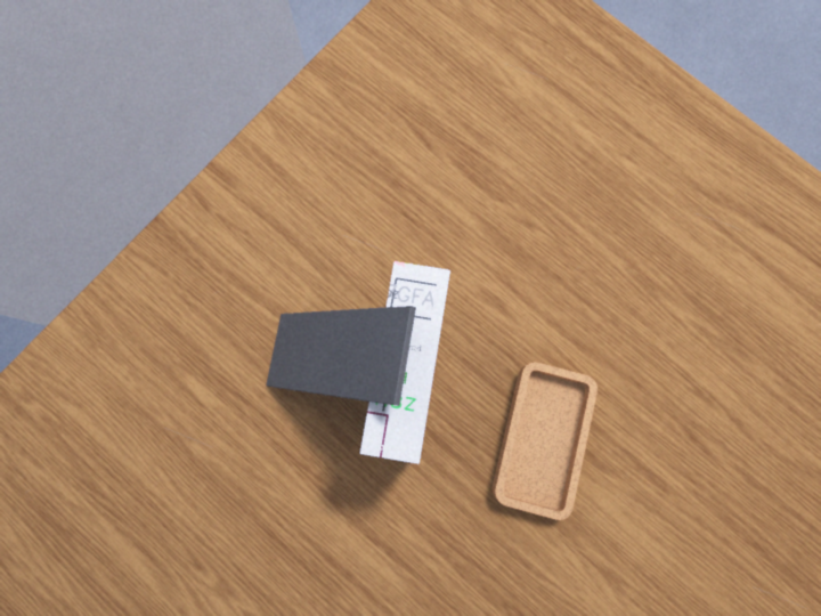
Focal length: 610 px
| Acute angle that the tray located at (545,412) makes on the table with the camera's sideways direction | 75 degrees |
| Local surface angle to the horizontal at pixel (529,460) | 0 degrees |
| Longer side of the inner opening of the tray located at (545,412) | 3 in |
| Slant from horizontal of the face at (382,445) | 0 degrees |
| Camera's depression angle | 80 degrees |
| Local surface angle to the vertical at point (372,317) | 39 degrees |
